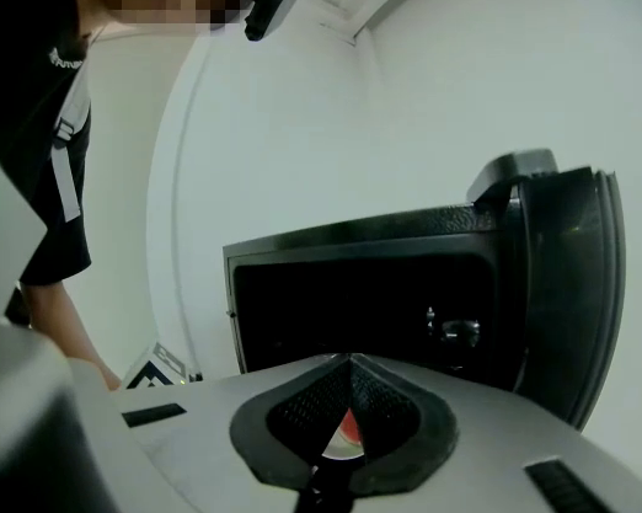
- camera-to-surface at (304, 245) distance: 0.190 m.
- range to the surface at (229, 165): 0.662 m.
- less depth (the surface at (284, 191) vs the surface at (327, 228)): The surface at (327, 228).
- depth at the surface at (445, 166): 0.653 m.
- distance camera to the surface at (427, 191): 0.745 m.
- real distance the surface at (445, 166) to the surface at (427, 191): 0.138 m.
- the surface at (229, 357) → the surface at (304, 245) length: 0.661 m.
